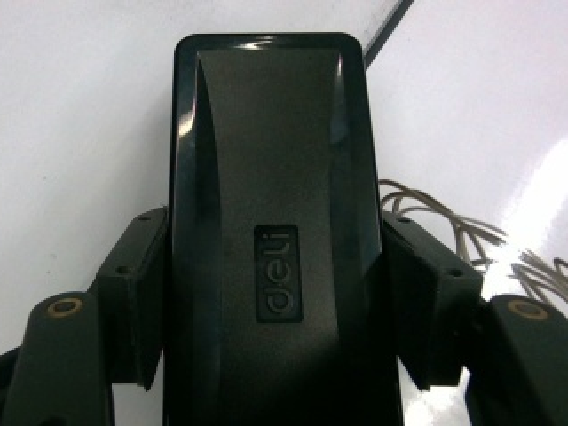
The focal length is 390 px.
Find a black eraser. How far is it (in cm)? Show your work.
Position in the image: (277, 231)
Edges: (171, 229), (378, 229)
Apparent size = 378 − 171 = 207 px
Real size ≈ 4.2 cm
Distance = focal length × real size / apparent size = 390 × 4.2 / 207 = 7.9 cm
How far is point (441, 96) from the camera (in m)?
0.13
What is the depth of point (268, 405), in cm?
6.8
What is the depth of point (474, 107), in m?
0.12
